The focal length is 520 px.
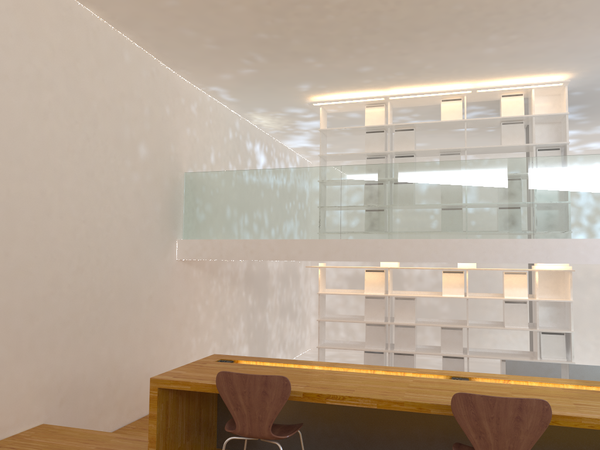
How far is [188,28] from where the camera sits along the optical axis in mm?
4787

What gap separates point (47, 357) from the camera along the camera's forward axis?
13.0 feet

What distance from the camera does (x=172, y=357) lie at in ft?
18.5

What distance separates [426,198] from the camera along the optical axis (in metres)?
5.10

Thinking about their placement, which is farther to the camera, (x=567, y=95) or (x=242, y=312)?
(x=242, y=312)

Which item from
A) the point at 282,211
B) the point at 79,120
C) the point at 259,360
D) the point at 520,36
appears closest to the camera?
the point at 259,360

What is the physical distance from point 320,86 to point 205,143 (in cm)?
157

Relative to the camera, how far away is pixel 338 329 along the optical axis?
10.6 metres

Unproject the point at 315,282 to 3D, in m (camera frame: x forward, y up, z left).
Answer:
(10.78, -1.20, -0.32)

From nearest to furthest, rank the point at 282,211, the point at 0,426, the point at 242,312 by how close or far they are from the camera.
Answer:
the point at 0,426, the point at 282,211, the point at 242,312

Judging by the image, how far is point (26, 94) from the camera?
3782 mm

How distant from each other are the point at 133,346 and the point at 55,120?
2.22 metres

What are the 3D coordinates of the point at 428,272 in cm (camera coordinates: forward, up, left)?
(1012, -93, -251)

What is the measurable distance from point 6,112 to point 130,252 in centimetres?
175

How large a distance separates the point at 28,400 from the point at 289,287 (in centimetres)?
597

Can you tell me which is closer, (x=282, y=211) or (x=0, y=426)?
(x=0, y=426)

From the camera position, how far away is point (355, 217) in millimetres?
5297

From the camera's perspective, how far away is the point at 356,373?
2953 mm

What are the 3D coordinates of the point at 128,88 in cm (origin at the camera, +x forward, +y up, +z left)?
(495, 130, 163)

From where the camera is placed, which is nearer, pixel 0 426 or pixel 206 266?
pixel 0 426

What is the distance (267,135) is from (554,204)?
4871 mm

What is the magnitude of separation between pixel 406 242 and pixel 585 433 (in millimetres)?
2465

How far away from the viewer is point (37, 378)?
386 centimetres
